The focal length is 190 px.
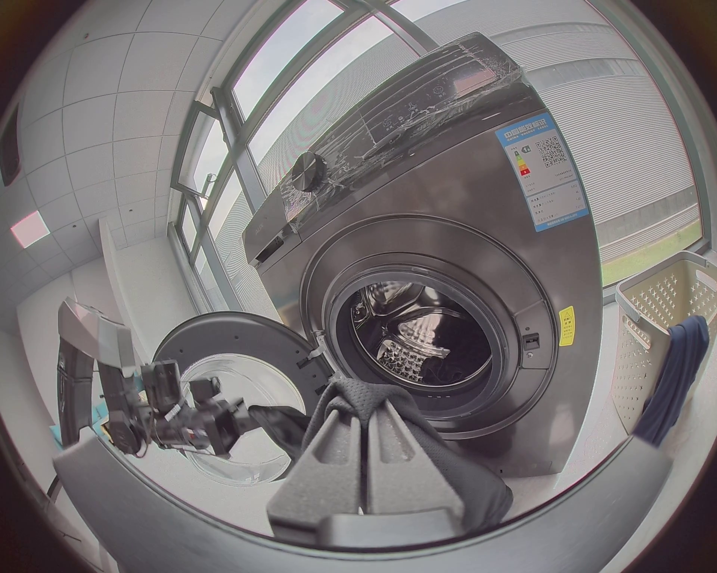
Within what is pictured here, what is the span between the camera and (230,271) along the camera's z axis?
222.0 centimetres

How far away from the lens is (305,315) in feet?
1.342

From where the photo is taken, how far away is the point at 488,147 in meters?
0.144

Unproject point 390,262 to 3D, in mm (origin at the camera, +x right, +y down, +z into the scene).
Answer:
(41, -32, 265)

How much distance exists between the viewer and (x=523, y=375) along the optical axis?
21.0cm

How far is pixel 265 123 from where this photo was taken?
1178mm

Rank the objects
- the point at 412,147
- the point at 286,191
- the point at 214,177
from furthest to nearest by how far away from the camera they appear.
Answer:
the point at 214,177, the point at 286,191, the point at 412,147

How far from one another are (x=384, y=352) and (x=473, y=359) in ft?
0.965

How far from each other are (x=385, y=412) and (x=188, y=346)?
1.402 feet

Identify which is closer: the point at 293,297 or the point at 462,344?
the point at 293,297

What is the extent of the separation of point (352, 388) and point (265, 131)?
187.2cm

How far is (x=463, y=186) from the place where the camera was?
174 millimetres

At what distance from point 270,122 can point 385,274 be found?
1713 millimetres

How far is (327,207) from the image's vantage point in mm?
265

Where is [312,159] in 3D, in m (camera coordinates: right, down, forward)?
(-0.067, -0.175, 0.236)

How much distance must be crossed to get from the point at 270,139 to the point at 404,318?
1.631 m

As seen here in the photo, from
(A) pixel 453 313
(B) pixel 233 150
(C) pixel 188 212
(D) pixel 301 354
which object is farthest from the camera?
(C) pixel 188 212

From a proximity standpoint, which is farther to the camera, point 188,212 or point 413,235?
point 188,212

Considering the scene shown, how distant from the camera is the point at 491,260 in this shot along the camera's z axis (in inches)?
7.56

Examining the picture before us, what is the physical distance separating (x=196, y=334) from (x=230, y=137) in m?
1.890

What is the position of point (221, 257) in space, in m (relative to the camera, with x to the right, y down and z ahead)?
(-1.878, -0.385, 2.271)

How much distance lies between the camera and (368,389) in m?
0.080
